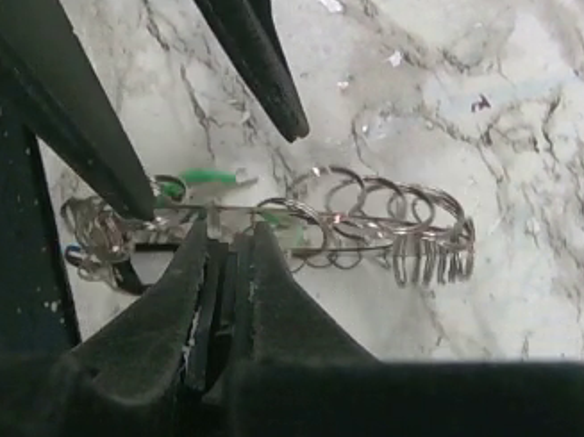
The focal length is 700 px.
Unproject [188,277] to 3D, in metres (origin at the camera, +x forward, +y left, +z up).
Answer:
(0.108, 0.016, -0.009)

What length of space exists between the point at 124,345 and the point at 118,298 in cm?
25.2

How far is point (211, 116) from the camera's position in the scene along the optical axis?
0.331m

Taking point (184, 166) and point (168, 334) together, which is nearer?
point (168, 334)

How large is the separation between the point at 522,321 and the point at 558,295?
2.1 centimetres

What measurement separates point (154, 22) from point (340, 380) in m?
0.324

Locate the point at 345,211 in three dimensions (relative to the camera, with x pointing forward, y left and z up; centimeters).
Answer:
(32.7, -2.5, 0.4)

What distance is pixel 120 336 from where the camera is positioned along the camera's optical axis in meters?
0.086

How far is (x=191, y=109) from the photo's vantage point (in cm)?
33.0

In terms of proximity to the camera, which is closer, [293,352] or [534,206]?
[293,352]

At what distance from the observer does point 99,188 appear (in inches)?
5.74

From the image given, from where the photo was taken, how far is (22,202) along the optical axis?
328mm

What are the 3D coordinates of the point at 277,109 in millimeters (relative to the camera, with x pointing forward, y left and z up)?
(143, 3, 23)

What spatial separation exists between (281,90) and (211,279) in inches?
1.96

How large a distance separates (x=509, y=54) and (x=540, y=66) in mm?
16

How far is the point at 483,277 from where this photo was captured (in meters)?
0.329

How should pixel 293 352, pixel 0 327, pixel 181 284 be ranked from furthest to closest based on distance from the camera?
1. pixel 0 327
2. pixel 181 284
3. pixel 293 352

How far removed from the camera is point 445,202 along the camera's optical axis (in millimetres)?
329

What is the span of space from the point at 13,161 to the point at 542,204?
25.0 centimetres

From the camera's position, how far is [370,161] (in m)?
0.330

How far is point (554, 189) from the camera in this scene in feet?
1.085

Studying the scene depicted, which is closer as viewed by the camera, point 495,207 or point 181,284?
point 181,284

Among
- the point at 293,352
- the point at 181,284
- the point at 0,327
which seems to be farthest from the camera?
the point at 0,327
